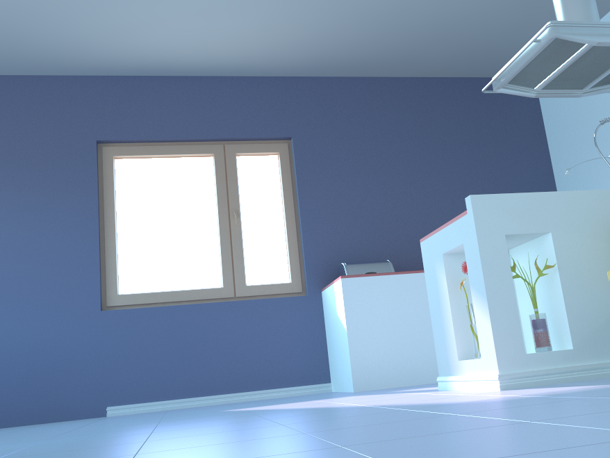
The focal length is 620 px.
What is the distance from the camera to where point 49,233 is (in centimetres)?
436

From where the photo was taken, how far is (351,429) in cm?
143

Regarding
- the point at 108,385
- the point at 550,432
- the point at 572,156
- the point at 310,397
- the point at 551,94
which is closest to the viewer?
the point at 550,432

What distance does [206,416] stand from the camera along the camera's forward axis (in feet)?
9.05

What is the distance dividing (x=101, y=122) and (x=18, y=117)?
577 millimetres

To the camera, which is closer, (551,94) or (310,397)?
(551,94)

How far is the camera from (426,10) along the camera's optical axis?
426cm

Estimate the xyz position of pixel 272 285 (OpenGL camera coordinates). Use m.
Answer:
(-0.24, -0.43, -4.60)

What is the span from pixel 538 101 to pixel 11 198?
4347 millimetres

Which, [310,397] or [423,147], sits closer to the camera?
[310,397]

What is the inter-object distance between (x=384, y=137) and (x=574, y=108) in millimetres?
1542

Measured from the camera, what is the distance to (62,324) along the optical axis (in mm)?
4223

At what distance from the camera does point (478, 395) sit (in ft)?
7.38

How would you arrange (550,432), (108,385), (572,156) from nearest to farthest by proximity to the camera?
(550,432), (108,385), (572,156)

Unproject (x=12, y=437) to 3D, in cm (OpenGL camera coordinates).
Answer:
(-129, -92, -271)

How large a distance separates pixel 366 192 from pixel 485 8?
5.19 feet

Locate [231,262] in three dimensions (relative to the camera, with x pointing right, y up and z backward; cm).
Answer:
(-54, -25, -459)

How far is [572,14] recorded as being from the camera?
324 cm

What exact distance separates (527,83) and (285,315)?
228 cm

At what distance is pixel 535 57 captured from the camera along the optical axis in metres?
3.15

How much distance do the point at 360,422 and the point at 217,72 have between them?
3.76m

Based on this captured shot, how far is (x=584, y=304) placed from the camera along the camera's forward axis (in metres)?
2.55

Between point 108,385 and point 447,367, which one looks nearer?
point 447,367
